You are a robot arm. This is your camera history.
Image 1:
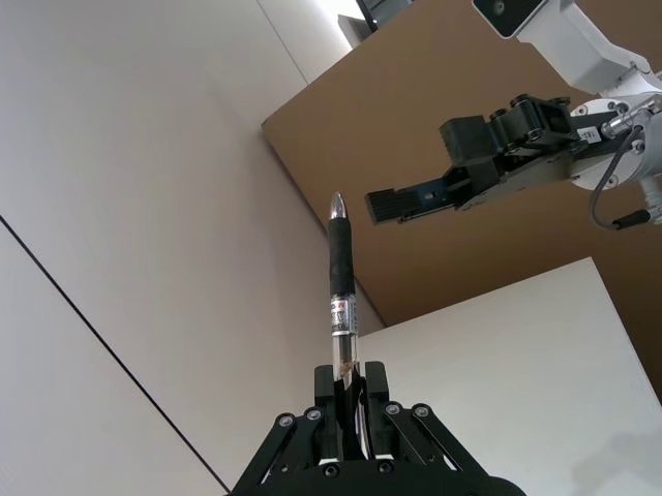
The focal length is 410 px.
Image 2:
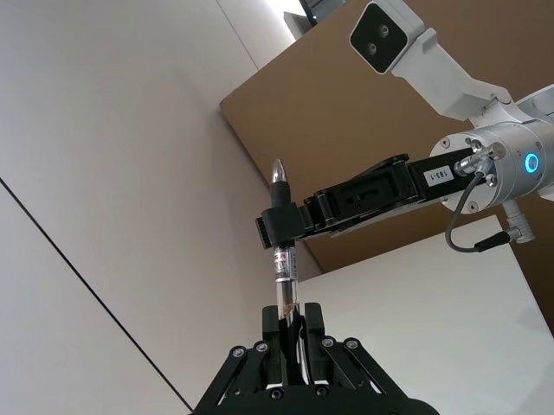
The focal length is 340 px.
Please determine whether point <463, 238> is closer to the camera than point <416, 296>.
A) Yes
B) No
B
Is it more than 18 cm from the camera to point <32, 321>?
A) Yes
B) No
A
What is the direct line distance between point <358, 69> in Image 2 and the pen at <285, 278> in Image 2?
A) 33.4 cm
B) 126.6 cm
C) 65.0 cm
C
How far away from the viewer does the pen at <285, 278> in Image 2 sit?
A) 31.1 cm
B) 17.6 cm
B
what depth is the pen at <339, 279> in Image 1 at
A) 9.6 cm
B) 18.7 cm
B
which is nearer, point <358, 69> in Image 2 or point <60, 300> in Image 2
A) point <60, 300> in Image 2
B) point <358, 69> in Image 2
A
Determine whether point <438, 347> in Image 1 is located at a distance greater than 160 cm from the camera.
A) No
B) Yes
A
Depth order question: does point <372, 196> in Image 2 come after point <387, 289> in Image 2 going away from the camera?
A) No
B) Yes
A
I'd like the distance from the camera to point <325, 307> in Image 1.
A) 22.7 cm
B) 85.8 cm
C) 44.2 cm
B
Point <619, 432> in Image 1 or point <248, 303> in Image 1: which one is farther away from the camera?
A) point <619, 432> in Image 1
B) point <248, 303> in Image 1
B
